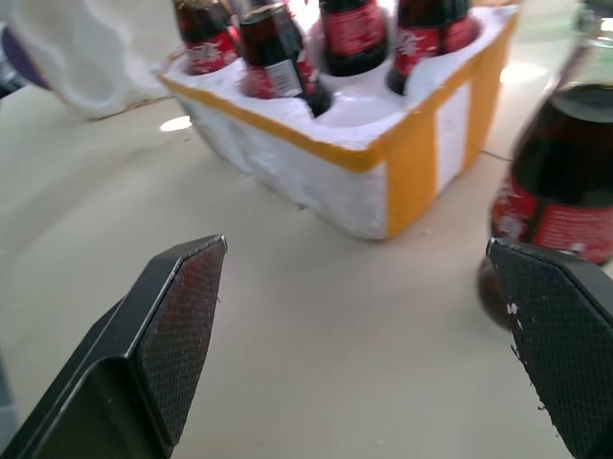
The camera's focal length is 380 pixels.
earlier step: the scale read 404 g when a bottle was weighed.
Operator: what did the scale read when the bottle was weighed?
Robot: the scale read 404 g.
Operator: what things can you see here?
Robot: a white foam box with orange tape holding several dark bottles with red labels, another bottle on the table, a white foam piece at the back, and two black gripper fingers.
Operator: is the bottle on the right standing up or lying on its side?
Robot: standing upright
Operator: Guess how far the taped box at (287, 151) is from the lens. Report lengths in cm.
Robot: 25.5 centimetres
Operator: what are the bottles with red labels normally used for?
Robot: holding a drink
Operator: Guess how far pixel (214, 133) is from the lens. Report lengths in cm.
Robot: 34.3 centimetres
